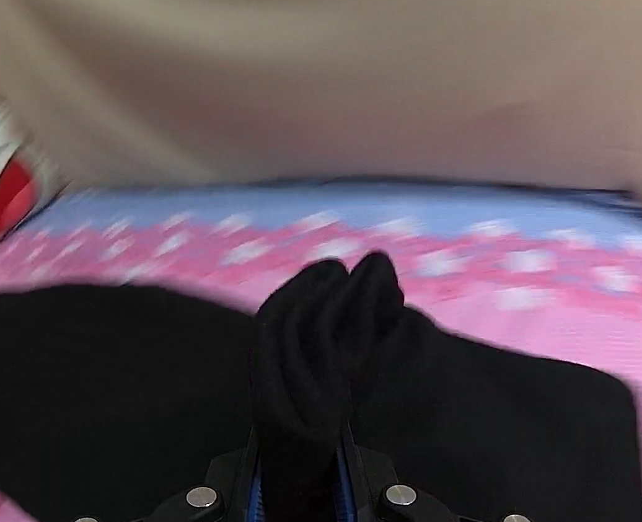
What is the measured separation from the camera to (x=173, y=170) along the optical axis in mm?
501

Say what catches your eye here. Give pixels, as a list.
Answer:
- pants (150,383)

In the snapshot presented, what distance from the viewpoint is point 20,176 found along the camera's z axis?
0.541m

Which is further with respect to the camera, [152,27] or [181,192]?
[181,192]

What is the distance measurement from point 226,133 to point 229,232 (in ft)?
0.386

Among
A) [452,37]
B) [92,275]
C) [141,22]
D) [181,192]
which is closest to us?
[452,37]

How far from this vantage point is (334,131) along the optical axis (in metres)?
0.376

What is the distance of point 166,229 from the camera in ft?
1.456

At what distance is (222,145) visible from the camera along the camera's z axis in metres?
0.438

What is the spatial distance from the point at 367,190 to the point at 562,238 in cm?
22.6

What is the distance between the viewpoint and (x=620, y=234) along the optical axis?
1.071 ft

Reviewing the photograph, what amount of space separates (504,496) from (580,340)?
156 millimetres

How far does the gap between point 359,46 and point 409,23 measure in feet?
0.160

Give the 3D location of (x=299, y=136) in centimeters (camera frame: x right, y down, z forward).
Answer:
(-2.1, -13.4, 39.2)

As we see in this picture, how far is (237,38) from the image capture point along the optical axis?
0.307 meters

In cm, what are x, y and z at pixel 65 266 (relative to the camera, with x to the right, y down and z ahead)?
(-31.9, -0.5, 40.4)

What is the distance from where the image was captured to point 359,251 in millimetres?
349

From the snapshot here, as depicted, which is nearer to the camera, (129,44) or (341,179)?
(129,44)
